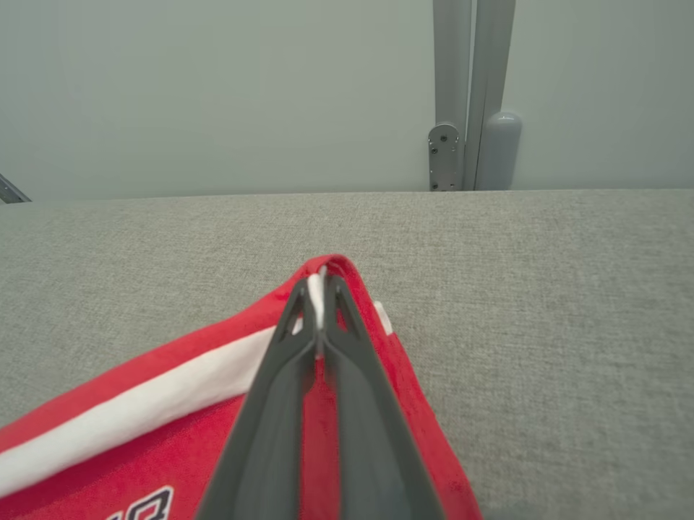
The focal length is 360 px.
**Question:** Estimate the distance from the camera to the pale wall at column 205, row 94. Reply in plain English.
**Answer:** The distance between the lens and the pale wall at column 205, row 94 is 46.1 cm.

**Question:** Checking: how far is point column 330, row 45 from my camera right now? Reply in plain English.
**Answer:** In this image, the depth of point column 330, row 45 is roughly 38.9 cm.

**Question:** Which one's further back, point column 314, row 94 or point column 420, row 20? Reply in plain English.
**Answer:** For point column 314, row 94 versus point column 420, row 20, the deeper object is point column 314, row 94.

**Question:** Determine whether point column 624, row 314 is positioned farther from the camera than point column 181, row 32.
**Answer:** no

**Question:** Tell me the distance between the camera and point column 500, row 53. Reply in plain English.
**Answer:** Along the camera's viewing axis, point column 500, row 53 is 37.7 cm out.

